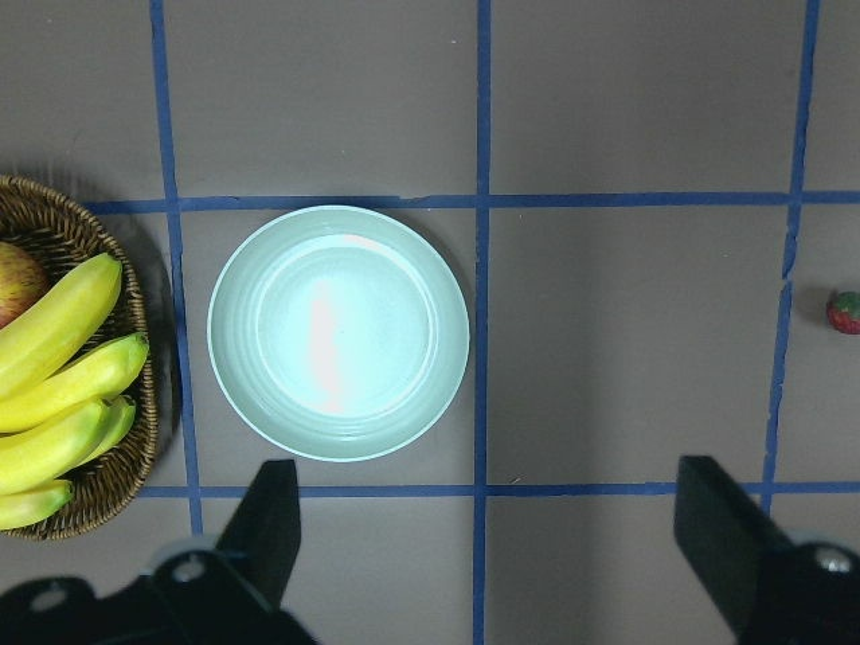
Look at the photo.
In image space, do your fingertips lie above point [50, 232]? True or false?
false
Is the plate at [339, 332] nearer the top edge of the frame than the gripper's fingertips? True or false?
true
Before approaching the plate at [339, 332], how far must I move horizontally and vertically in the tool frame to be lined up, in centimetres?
9.9 cm left, then 4.1 cm down
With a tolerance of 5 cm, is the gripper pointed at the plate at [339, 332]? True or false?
false
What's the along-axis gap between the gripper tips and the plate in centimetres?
33.3 cm
